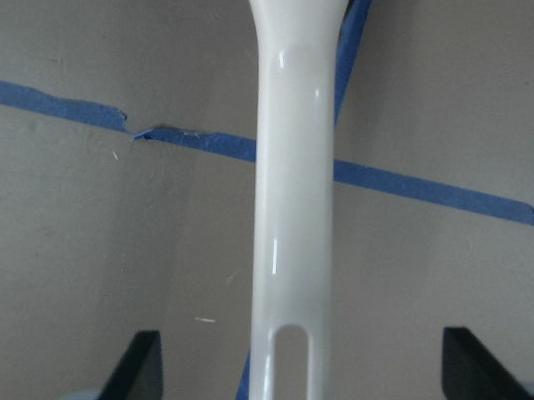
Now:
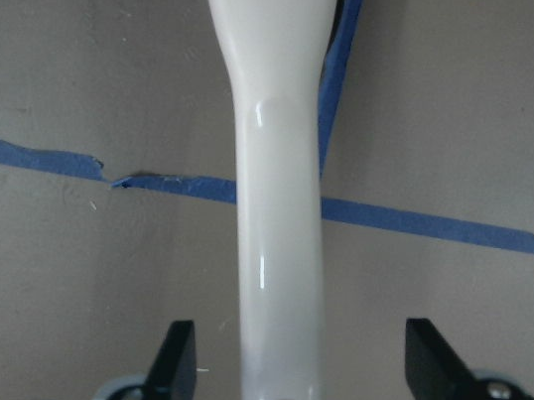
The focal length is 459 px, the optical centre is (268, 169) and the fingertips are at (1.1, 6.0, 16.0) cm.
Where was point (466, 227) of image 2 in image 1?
[466, 195]
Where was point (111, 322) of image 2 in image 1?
[126, 269]
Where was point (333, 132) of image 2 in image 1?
[346, 96]
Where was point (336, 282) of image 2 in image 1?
[341, 241]
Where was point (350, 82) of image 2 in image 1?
[365, 49]
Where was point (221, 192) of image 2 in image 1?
[236, 149]
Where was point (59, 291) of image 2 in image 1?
[78, 237]
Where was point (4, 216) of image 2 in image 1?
[31, 162]
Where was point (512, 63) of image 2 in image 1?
[518, 38]
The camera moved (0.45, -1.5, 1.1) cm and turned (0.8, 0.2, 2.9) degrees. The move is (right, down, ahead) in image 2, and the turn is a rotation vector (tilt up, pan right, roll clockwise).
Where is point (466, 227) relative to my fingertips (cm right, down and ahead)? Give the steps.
Same point in image 1: (466, 195)
Lens distortion: small
Corrected for the turn = (466, 195) rotated by (-0.8, -0.2, -2.9) degrees = (465, 191)
Disparity in y = 191 - 227 = -36 px
Pixels from centre = 191 - 169 = 22 px
Depth = (focal length × move down - pixels from centre × move ahead) / disparity = (459 × (-1.5) - 22 × 1.1) / (-36) = (-688.5 - 24.2) / (-36) = -712.7 / (-36) = 19.8 cm
Right of the camera = (x - centre x) × depth / focal length = (466 - 268) × 19.8 / 459 = 8.5 cm
Down from the camera = (y - centre y) × depth / focal length = (227 - 169) × 19.8 / 459 = 2.5 cm
From the fingertips = (right, down, depth) - fingertips = (8.5, 2.5, 19.8) - (1.1, 6.0, 16.0) = (7.4, -3.5, 3.8) cm
Is that point where the fingertips would close? no
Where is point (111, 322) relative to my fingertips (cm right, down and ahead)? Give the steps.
Same point in image 1: (126, 269)
Lens distortion: small
Corrected for the turn = (126, 269) rotated by (-0.8, -0.2, -2.9) degrees = (129, 283)
Disparity in y = 283 - 322 = -39 px
Pixels from centre = 283 - 169 = 114 px
Depth = (focal length × move down - pixels from centre × move ahead) / disparity = (459 × (-1.5) - 114 × 1.1) / (-39) = (-688.5 - 125.4) / (-39) = -813.9 / (-39) = 20.9 cm
Right of the camera = (x - centre x) × depth / focal length = (111 - 268) × 20.9 / 459 = -7.1 cm
Down from the camera = (y - centre y) × depth / focal length = (322 - 169) × 20.9 / 459 = 7.0 cm
From the fingertips = (right, down, depth) - fingertips = (-7.1, 7.0, 20.9) - (1.1, 6.0, 16.0) = (-8.2, 1.0, 4.9) cm
Is that point where the fingertips would close? no
